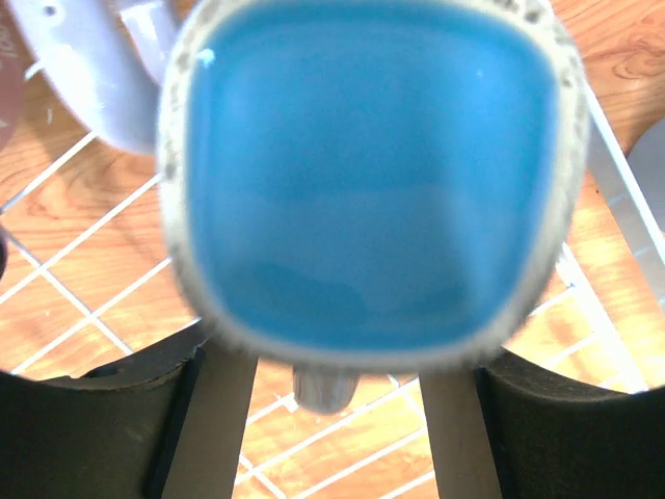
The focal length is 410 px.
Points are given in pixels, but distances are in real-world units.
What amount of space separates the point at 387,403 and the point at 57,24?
0.226 metres

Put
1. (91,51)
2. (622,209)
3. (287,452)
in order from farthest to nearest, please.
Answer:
1. (287,452)
2. (622,209)
3. (91,51)

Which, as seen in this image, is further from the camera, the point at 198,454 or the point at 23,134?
the point at 23,134

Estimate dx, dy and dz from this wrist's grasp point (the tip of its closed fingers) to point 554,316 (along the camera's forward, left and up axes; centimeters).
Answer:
(7.2, -11.9, -1.6)

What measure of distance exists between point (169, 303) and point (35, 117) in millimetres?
107

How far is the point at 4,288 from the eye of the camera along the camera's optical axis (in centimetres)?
21.3

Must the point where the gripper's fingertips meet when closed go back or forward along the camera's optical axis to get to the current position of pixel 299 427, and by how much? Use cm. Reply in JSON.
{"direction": "forward", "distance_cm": 9.4}

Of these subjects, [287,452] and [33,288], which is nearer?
[33,288]

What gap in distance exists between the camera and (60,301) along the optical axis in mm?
215

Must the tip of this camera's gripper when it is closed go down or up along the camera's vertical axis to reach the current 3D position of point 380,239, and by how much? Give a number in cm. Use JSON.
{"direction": "up", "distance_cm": 2.0}

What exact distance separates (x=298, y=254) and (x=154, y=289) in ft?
0.611

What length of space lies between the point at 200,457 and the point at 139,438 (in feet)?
0.101

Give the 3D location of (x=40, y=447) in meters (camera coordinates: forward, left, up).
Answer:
(0.046, 0.034, -0.022)

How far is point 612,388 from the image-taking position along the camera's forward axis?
0.237 metres

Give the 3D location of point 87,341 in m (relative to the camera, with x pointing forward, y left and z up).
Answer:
(0.223, 0.140, -0.049)

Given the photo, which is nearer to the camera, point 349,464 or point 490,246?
point 490,246

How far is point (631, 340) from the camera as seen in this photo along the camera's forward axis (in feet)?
0.745

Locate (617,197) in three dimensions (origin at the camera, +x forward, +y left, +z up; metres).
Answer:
(0.093, -0.065, 0.013)

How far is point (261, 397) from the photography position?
237 millimetres

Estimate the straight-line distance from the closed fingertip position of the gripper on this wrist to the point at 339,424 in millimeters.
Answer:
126

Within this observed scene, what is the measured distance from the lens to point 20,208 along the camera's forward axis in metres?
0.199

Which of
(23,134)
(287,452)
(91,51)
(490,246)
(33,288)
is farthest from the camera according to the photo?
(287,452)

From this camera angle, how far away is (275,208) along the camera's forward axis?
52 mm

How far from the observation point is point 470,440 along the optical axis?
82mm

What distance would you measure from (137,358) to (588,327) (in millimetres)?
230

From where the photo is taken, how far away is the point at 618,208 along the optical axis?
0.095 metres

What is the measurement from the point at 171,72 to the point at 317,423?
23.4cm
